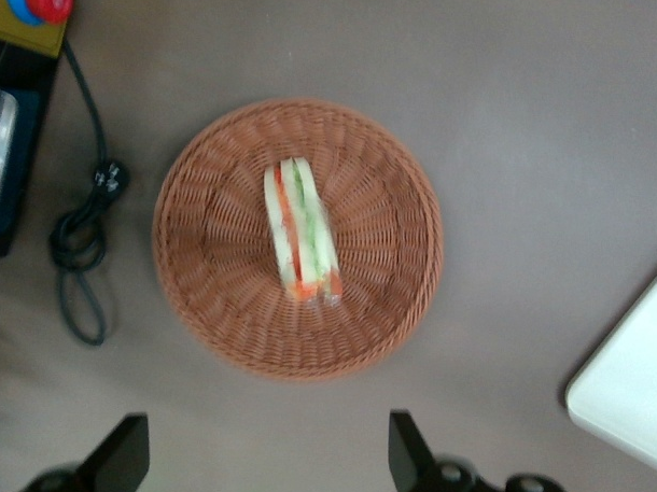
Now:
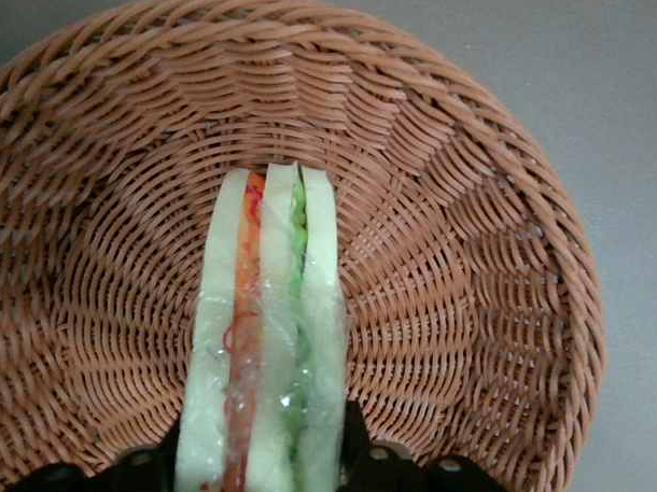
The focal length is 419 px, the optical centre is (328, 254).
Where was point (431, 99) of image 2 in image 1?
[331, 118]
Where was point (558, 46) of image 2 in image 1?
[389, 72]
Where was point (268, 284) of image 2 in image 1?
[292, 202]
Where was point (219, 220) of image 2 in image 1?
[267, 188]
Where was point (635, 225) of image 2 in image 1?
[454, 138]
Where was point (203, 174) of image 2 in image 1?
[254, 174]
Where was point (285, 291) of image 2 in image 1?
[299, 202]
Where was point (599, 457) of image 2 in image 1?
[481, 255]
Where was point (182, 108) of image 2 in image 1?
[239, 149]
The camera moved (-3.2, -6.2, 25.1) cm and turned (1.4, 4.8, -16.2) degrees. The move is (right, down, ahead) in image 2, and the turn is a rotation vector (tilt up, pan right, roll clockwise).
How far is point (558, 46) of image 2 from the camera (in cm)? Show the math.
In image 1: (389, 72)
Lens distortion: small
With the camera's turn undone = (389, 72) rotated by (-1.4, -4.8, 16.2) degrees = (399, 105)
Disparity in x = 399 − 558 = -159 px
Pixels from centre = 399 − 328 = 71 px
Depth = (focal length × move right − pixels from centre × move ahead) ÷ disparity = (419 × (-3.2) − 71 × 25.1) ÷ (-159) = (-1340.8 − 1782.1) ÷ (-159) = -3122.9 ÷ (-159) = 19.6 cm
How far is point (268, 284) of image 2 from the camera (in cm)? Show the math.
In image 1: (292, 202)
Lens distortion: small
With the camera's turn undone = (292, 202) rotated by (-1.4, -4.8, 16.2) degrees = (272, 199)
Disparity in y = 199 − 284 = -85 px
Pixels from centre = 199 − 254 = -55 px
Depth = (focal length × move down − pixels from centre × move ahead) ÷ disparity = (419 × (-6.2) − (-55) × 25.1) ÷ (-85) = (-2597.8 − (-1380.5)) ÷ (-85) = -1217.3 ÷ (-85) = 14.3 cm
